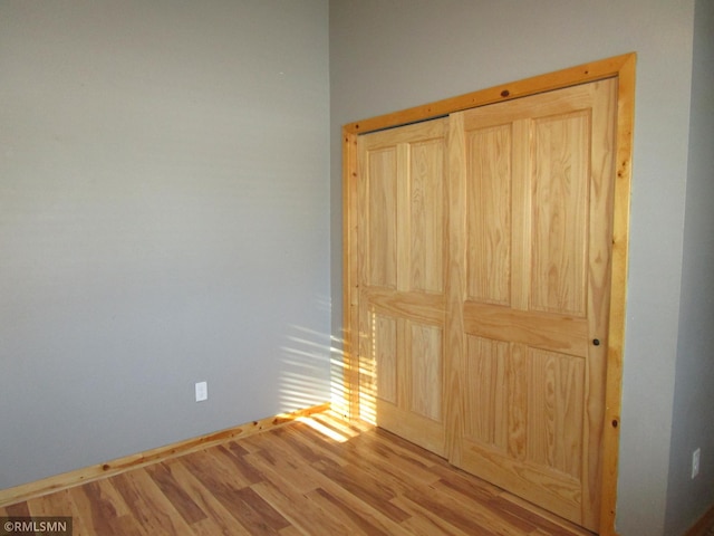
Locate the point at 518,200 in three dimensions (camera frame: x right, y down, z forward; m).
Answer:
(0.78, -0.33, 2.35)

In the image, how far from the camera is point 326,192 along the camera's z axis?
3.45 m

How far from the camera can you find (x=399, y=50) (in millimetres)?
2881

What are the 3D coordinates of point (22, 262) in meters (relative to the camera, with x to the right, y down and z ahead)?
(-1.63, -0.02, 2.37)

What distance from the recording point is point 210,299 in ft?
9.70

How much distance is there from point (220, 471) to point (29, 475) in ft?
3.03

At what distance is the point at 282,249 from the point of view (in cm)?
325

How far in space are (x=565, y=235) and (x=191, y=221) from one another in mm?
2025

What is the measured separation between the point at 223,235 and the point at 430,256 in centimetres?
126

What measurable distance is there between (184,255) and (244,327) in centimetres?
61

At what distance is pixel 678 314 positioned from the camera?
1.85 metres

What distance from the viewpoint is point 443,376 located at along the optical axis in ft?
9.18

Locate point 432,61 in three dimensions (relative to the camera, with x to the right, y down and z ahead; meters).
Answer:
(0.42, -1.15, 2.70)

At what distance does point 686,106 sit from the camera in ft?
5.84

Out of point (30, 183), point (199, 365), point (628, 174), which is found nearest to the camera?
point (628, 174)

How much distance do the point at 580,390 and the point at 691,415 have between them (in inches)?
16.5

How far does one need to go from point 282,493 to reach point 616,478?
1547 millimetres

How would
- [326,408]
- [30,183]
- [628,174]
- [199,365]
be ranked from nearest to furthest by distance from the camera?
[628,174]
[30,183]
[199,365]
[326,408]

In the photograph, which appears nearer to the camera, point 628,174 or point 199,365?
point 628,174

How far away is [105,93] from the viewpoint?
8.38ft

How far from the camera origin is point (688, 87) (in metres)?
1.77

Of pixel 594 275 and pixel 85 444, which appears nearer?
pixel 594 275

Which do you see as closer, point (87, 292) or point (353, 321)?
point (87, 292)
